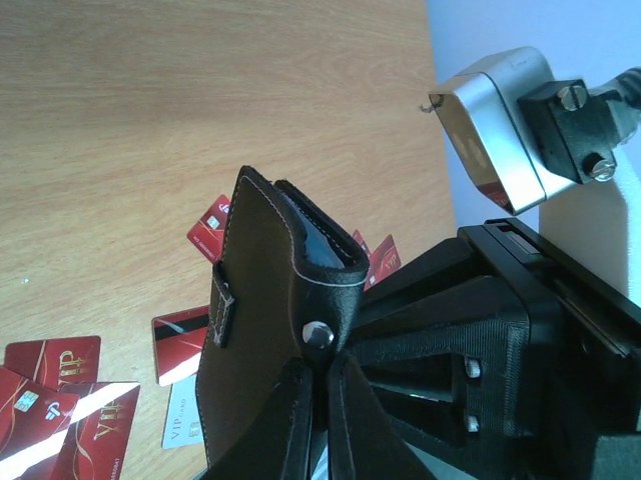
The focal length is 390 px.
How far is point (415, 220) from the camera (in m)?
0.614
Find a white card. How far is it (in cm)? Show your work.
Position in the image: (183, 430)
Endpoints: (175, 383), (183, 445)
Size in the image = √((183 - 175)² + (445 - 383)²) = 63 px
Actual size ≈ 5.3 cm
Distance = focal length · actual size / size in the image = 390 · 5.3 / 63 = 32.8 cm
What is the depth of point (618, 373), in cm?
9.3
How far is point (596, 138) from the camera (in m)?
0.094
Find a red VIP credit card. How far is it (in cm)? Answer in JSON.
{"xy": [205, 234], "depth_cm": 33.9}
